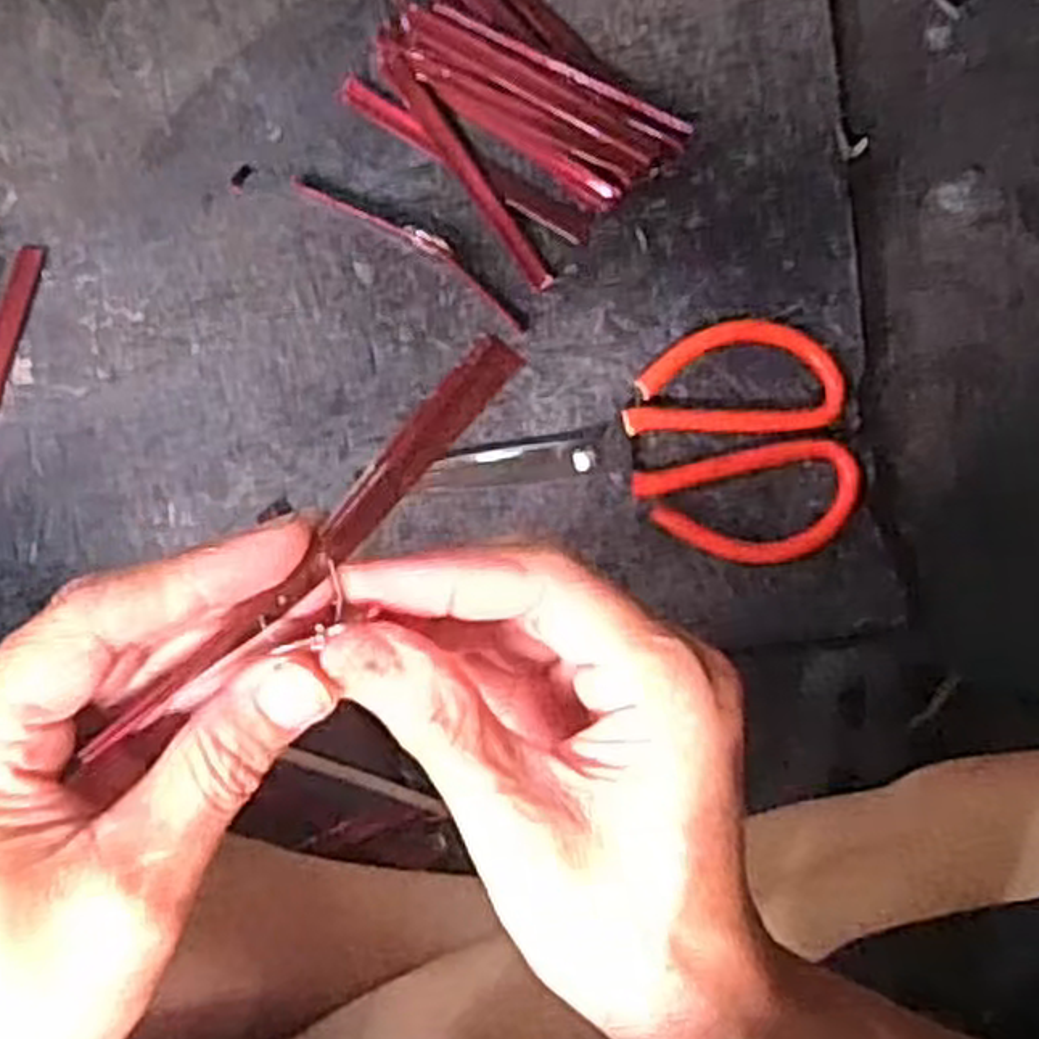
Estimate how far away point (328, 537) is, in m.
0.263
